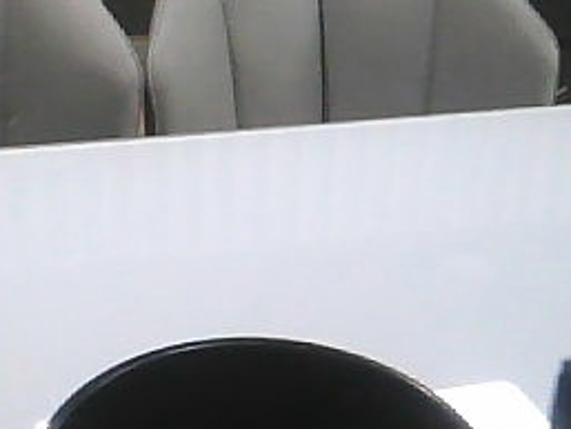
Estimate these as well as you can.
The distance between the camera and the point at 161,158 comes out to 89 cm.
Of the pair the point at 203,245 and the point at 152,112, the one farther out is the point at 152,112.
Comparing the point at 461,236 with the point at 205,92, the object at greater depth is the point at 205,92.
